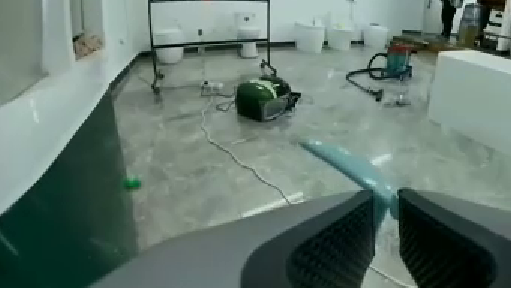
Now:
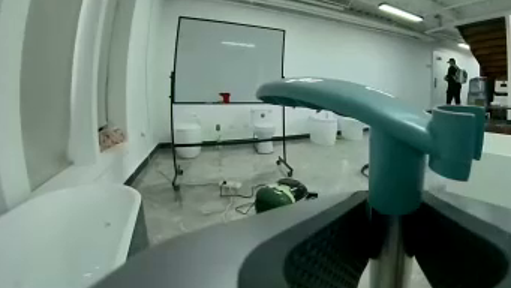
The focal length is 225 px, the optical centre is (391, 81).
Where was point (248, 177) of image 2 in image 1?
[230, 78]
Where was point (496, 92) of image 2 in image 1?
[490, 21]
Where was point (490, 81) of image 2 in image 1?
[486, 10]
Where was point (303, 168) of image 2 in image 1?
[287, 70]
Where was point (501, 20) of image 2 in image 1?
out of view
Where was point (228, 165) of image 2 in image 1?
[210, 68]
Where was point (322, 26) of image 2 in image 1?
out of view
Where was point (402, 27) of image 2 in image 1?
out of view
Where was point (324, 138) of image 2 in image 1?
[310, 46]
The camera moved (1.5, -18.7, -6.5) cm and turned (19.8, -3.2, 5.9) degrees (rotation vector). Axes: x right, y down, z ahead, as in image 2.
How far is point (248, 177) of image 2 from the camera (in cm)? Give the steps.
Same point in image 1: (230, 78)
Lens distortion: too large to triangulate
Depth ≈ 225.4 cm
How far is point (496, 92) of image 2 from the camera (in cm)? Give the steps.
Same point in image 1: (490, 21)
Lens distortion: too large to triangulate
Depth ≈ 558.5 cm
